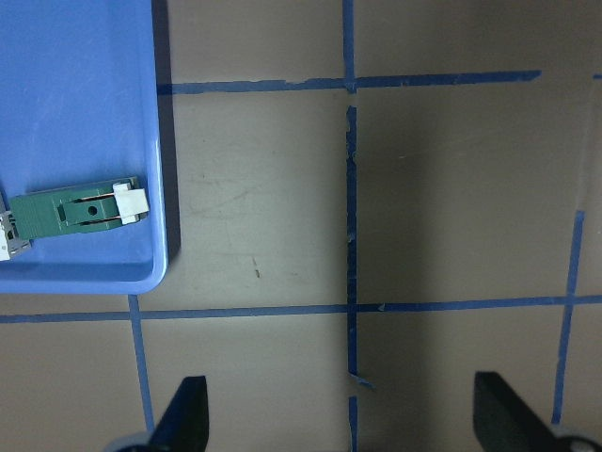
**Question:** How distant is pixel (372, 211) from pixel (260, 109)? Give it in m.
**Answer:** 0.154 meters

**Question:** Which object, pixel (260, 109) or pixel (247, 409), has more distance to the camera?
**Answer:** Pixel (247, 409)

**Question:** Say which is nearer to the lens: pixel (160, 338) or pixel (24, 99).
**Answer:** Pixel (24, 99)

**Question:** How far back from the lens is pixel (64, 332)? Give it in m.
**Answer:** 0.489 meters

**Question:** What depth does the camera see pixel (372, 211) at? Give it in m.
**Answer:** 0.456 meters

**Question:** what is distance of pixel (65, 278) to the camera
Give it in m.
**Answer:** 0.449 meters

